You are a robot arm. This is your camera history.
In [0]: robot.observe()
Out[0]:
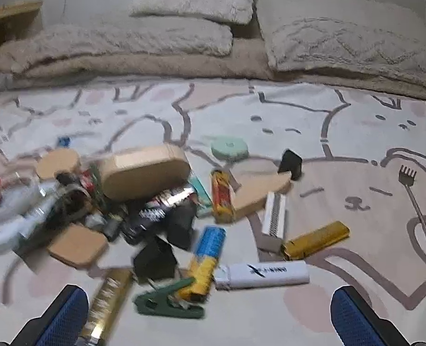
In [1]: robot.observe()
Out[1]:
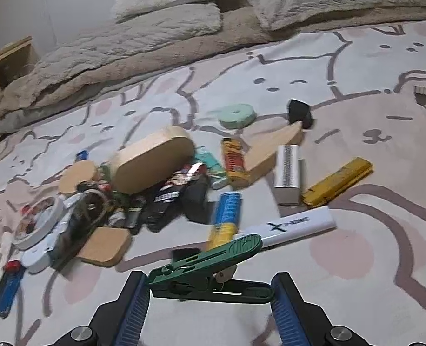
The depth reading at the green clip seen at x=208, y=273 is 100mm.
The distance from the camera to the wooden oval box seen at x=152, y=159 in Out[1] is 276mm.
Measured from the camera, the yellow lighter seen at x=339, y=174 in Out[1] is 235mm away.
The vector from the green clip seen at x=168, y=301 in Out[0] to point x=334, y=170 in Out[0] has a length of 277mm.
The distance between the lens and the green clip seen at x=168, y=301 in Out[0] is 190mm.
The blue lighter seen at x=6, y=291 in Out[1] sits 252mm from the camera.
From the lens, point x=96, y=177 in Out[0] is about 287mm away.
